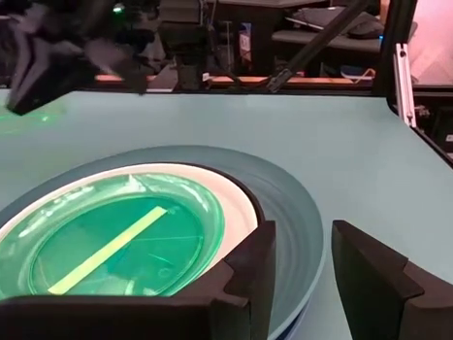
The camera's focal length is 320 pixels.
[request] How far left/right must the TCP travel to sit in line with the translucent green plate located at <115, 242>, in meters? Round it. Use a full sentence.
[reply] The horizontal offset in the image from the tool tip to the translucent green plate located at <115, 242> is 0.13 m to the left.
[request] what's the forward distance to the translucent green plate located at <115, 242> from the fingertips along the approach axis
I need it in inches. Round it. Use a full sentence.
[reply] Ignoring sideways offset, the translucent green plate located at <115, 242> is ahead of the fingertips along the gripper's axis by 4 in.
